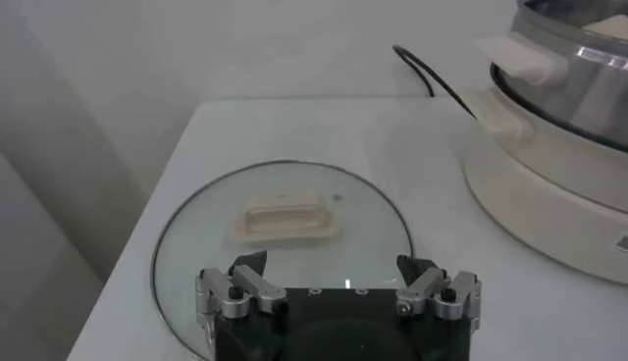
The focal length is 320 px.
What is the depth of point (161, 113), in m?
0.580
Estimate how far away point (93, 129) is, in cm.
58.0
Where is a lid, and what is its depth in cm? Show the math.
Pixel: (297, 210)
Endpoints: (152, 289), (391, 202)
Apparent span = √((391 − 152)² + (289 − 202)²) = 254 px
True span ≈ 27.1 cm
Distance = focal length × true span / apparent span = 320 × 27.1 / 254 = 34.1 cm
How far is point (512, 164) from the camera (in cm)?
33.4
